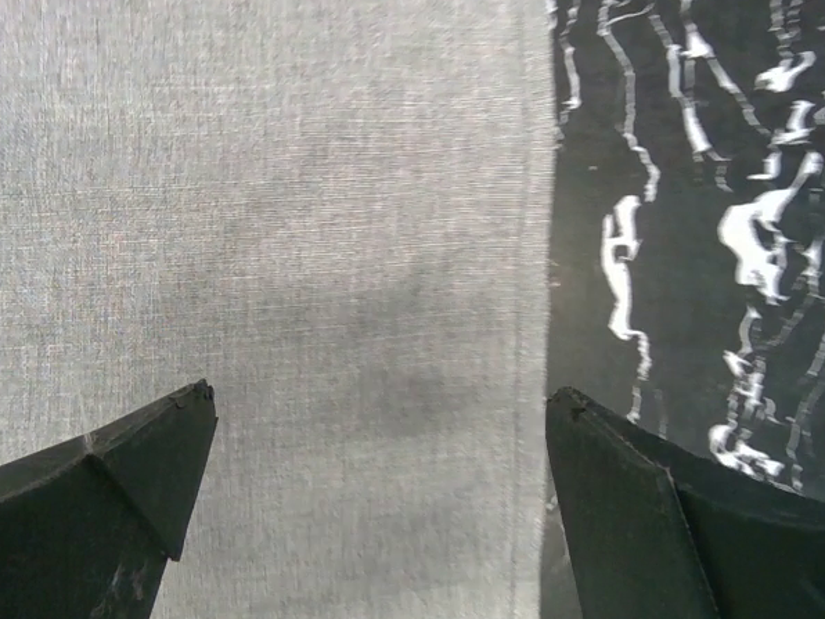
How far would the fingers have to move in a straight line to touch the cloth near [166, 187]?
4.5 in.
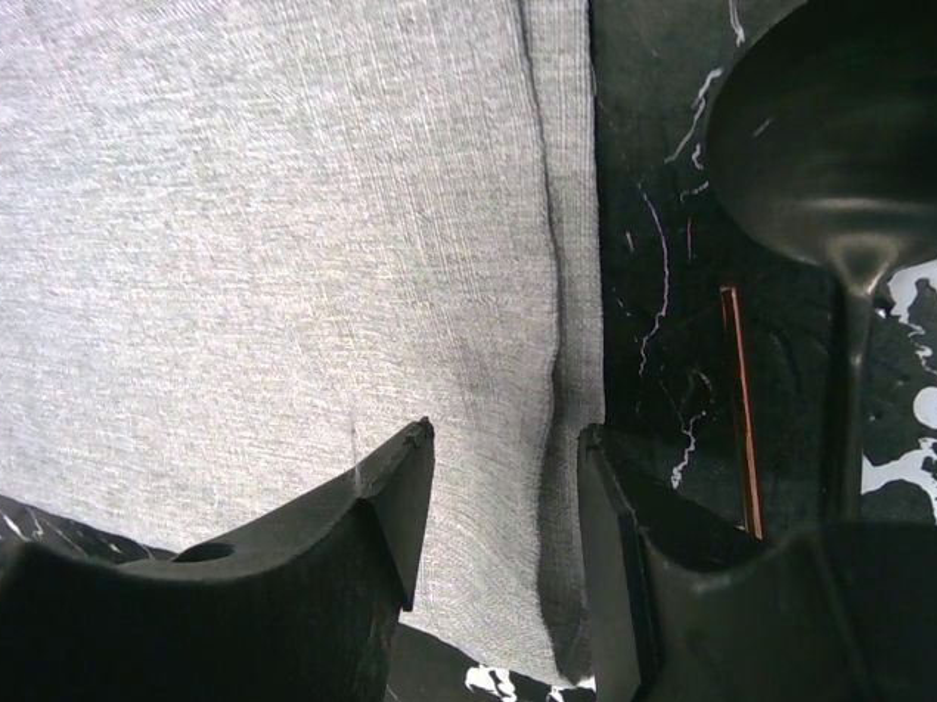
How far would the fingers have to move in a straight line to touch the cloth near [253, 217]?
3.3 in.
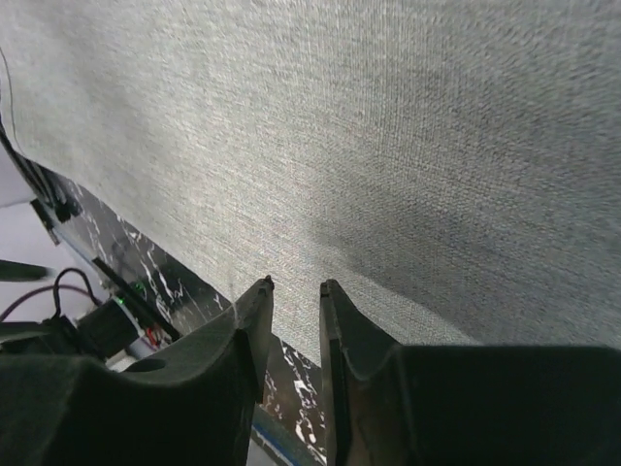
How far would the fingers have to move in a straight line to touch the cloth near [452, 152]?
2.8 in.
